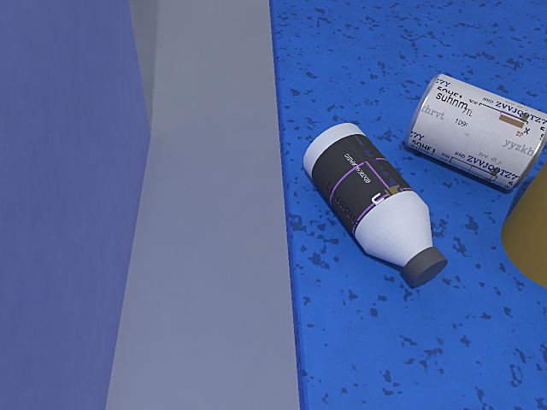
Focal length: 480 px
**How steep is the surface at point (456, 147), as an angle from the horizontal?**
~84 deg

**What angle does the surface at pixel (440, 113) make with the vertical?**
~42 deg

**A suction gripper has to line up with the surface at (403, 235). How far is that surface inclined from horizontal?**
~43 deg

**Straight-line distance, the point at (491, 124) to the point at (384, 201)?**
~13.5 cm

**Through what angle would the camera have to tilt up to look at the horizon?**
~51 deg

